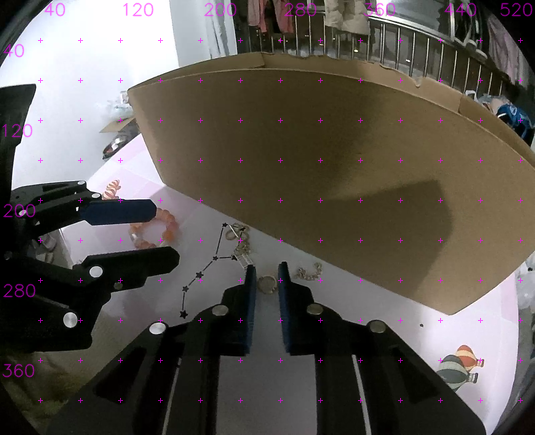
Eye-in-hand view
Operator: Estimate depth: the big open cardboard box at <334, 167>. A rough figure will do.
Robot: Around 8 cm.
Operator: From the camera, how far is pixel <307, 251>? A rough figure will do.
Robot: Around 14 cm.
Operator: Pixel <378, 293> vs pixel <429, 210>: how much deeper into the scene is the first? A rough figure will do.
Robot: Around 5 cm.
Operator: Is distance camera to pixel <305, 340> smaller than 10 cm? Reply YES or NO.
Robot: YES.
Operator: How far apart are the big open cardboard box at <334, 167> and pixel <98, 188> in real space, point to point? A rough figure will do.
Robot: Around 32 cm.
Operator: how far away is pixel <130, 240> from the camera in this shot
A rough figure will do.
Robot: Around 16 cm.
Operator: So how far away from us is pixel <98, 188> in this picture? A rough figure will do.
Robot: Around 23 cm.
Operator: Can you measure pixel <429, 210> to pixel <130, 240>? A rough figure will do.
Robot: Around 21 cm.
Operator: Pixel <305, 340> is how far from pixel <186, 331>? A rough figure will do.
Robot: Around 4 cm.
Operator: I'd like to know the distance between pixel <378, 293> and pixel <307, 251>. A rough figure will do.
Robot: Around 6 cm.
